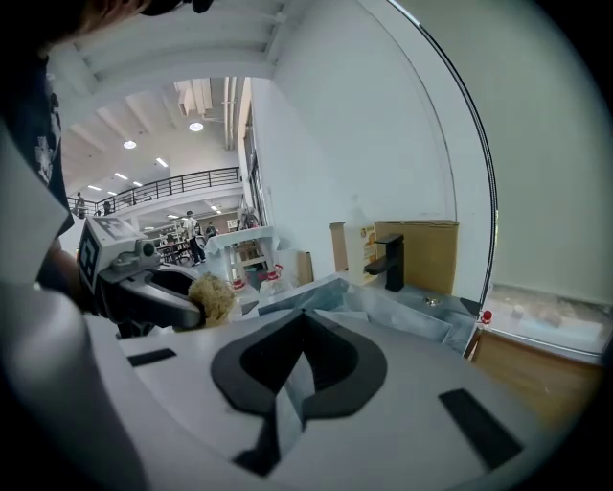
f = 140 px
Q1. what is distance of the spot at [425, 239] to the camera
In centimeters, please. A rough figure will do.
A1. 36

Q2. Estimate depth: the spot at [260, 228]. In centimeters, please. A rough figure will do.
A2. 135

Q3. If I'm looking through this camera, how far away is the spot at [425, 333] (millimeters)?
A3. 268

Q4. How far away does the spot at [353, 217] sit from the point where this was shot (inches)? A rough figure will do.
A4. 18

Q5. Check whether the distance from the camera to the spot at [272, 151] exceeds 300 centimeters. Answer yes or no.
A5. no

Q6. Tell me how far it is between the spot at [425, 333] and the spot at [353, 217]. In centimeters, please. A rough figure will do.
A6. 40

